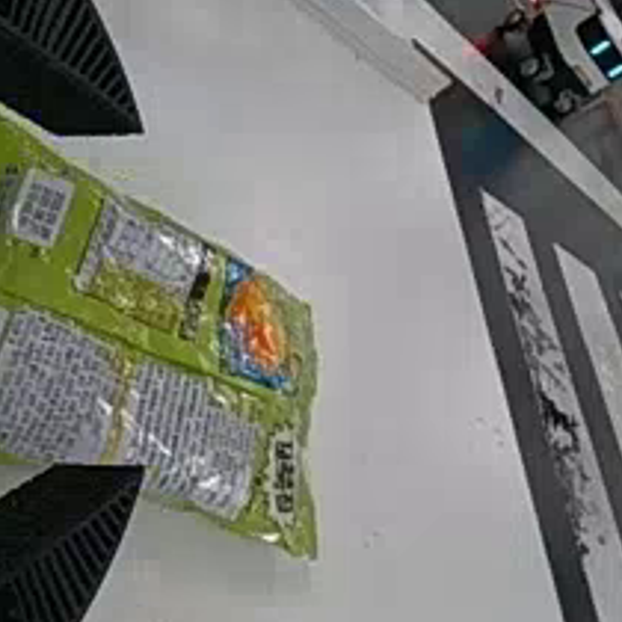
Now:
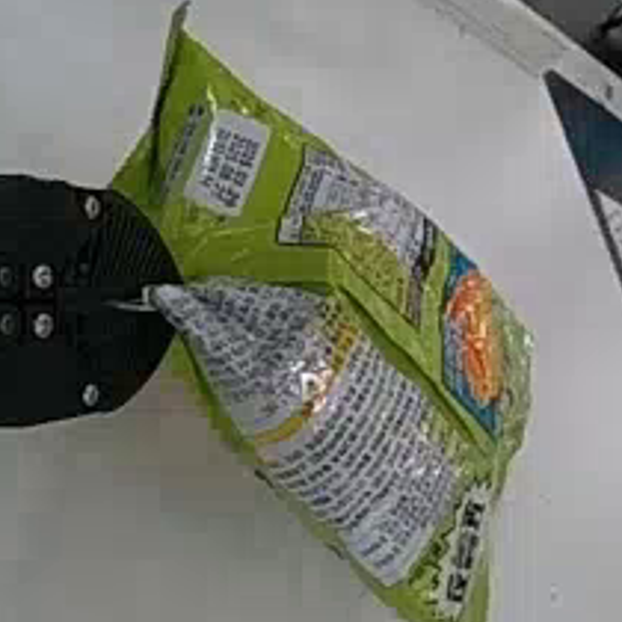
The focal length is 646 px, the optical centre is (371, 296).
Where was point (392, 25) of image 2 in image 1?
[295, 53]
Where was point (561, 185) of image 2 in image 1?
[437, 208]
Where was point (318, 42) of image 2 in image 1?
[227, 73]
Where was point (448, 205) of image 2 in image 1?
[336, 229]
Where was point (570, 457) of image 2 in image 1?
[423, 451]
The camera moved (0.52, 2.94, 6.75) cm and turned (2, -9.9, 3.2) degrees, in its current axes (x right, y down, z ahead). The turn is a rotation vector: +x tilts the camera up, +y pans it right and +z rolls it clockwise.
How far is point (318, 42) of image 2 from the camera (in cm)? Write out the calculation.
In image 1: (227, 73)
Lens distortion: small
With the camera's turn undone = (227, 73) rotated by (-2, 9.9, -3.2) degrees = (331, 108)
Disparity in y = 108 - 42 = 66 px
Pixels from centre = 108 - 296 = -188 px
Depth = (focal length * move down - pixels from centre * move ahead) / disparity = (646 * 2.94 - (-188) * 6.75) / 66 = (1899.24 - (-1269)) / 66 = 3168.24 / 66 = 48.0 cm
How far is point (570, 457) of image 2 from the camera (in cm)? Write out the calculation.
In image 1: (423, 451)
Lens distortion: small
With the camera's turn undone = (423, 451) rotated by (-2, 9.9, -3.2) degrees = (549, 474)
Disparity in x = 549 - 570 = -21 px
Pixels from centre = 549 - 371 = 178 px
Depth = (focal length * move right - pixels from centre * move ahead) / disparity = (646 * 0.52 - 178 * 6.75) / (-21) = (335.92 - 1201.5) / (-21) = -865.58 / (-21) = 41.2 cm
